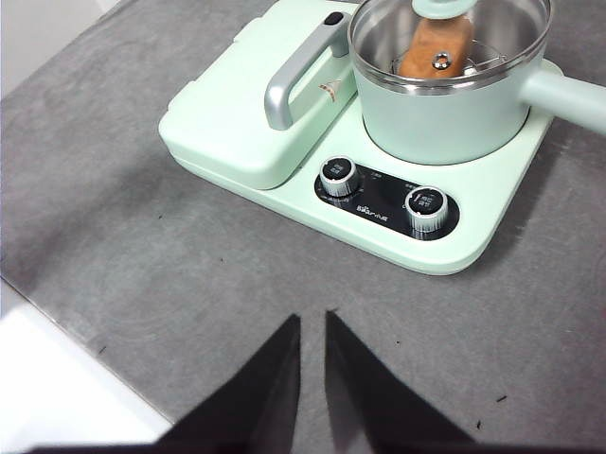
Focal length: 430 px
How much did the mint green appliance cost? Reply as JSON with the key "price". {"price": "can't tell from the photo"}
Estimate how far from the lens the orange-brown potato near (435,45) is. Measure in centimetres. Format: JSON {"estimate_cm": 34.8}
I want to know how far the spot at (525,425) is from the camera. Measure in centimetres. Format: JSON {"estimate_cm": 30.6}
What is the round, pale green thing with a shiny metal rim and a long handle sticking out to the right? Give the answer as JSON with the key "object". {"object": "cooking pot"}
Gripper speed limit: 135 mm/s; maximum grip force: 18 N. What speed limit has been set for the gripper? 135 mm/s
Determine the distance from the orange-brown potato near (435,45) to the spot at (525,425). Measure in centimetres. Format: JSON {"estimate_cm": 29.6}
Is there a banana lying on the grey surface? No, there isn't a banana on the grey surface.
